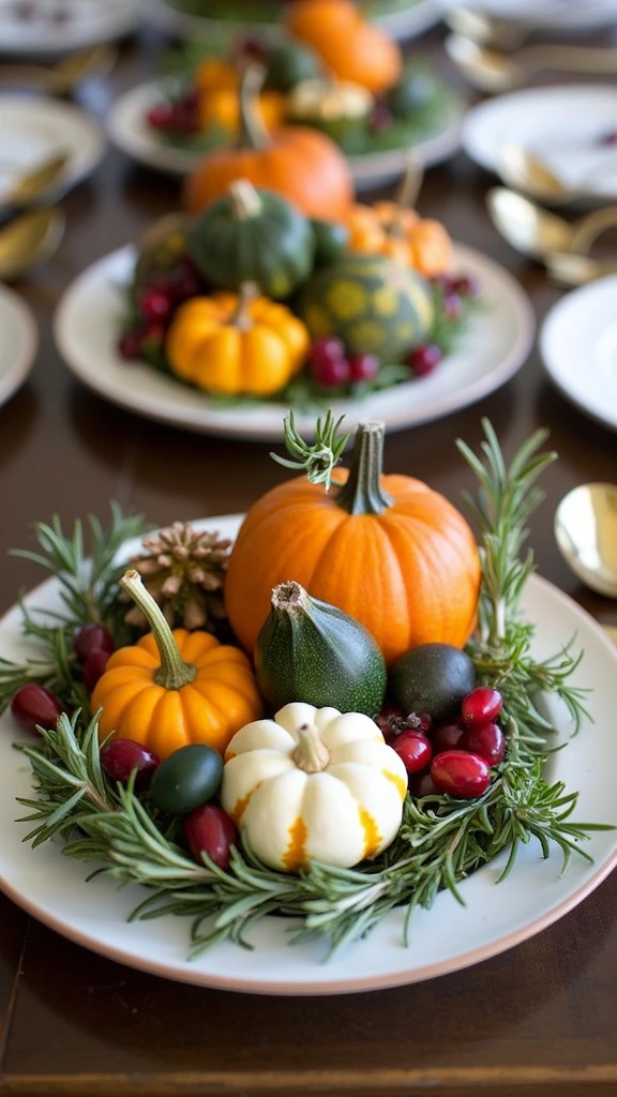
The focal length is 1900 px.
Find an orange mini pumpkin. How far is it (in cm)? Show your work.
Pixel: (359, 554)
Edge pixels: (236, 541), (478, 569)
Apparent span = √((478 - 236)² + (569 - 541)²) = 244 px
Physical span ≈ 10.5 cm
Depth = focal length · physical span / apparent span = 1900 · 10.5 / 244 = 81.8 cm
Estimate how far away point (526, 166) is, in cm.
141.3
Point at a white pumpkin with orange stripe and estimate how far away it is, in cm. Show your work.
Pixel: (313, 787)
Edge pixels: (223, 770), (401, 804)
Apparent span = √((401 - 223)² + (804 - 770)²) = 181 px
Physical span ≈ 6.9 cm
Depth = focal length · physical span / apparent span = 1900 · 6.9 / 181 = 72.4 cm
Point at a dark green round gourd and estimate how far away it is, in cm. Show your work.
Pixel: (317, 655)
Edge pixels: (266, 619), (381, 702)
Apparent span = √((381 - 266)² + (702 - 619)²) = 142 px
Physical span ≈ 5.7 cm
Depth = focal length · physical span / apparent span = 1900 · 5.7 / 142 = 76.3 cm
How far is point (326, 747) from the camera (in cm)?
74.2
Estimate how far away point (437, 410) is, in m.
1.07
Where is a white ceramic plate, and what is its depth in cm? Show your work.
Pixel: (265, 420)
Edge pixels: (63, 358), (525, 358)
Apparent span = 525 - 63 = 462 px
Physical span ≈ 27.3 cm
Depth = focal length · physical span / apparent span = 1900 · 27.3 / 462 = 112.3 cm
